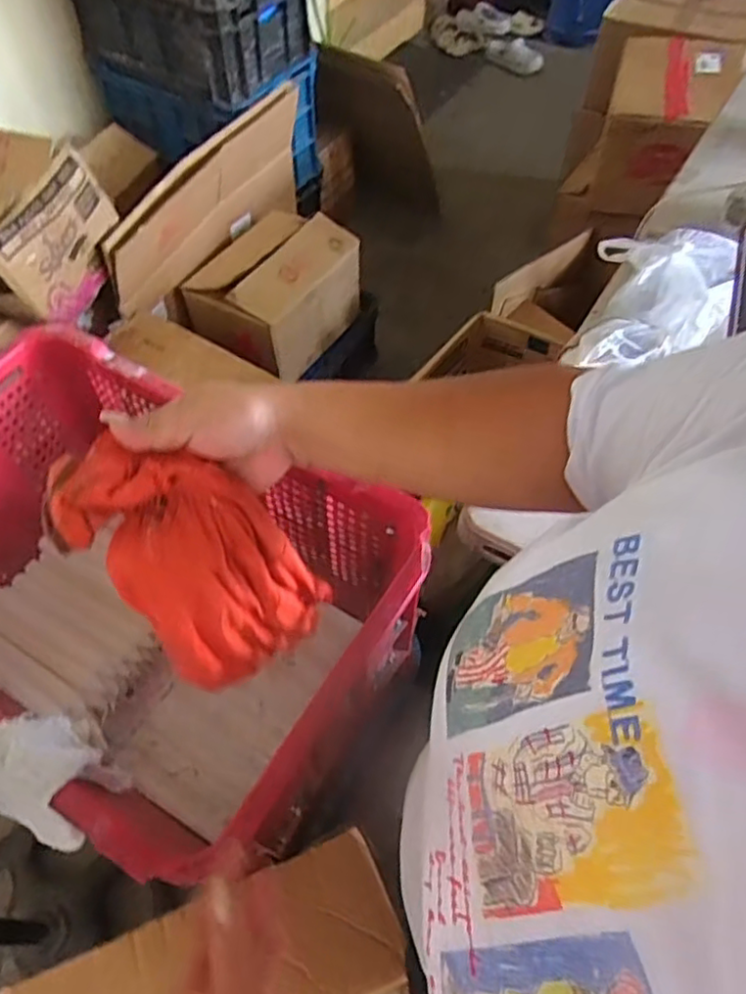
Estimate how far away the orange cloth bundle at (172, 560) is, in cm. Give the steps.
Endpoints: (98, 435), (296, 646)
True size ≈ 21.1 cm
Apparent size = sqrt((296 - 98)^2 + (646 - 435)^2) = 289 px
Focal length ≈ 640 px
Distance = focal length * true size / apparent size = 640 * 21.1 / 289 = 46.7 cm
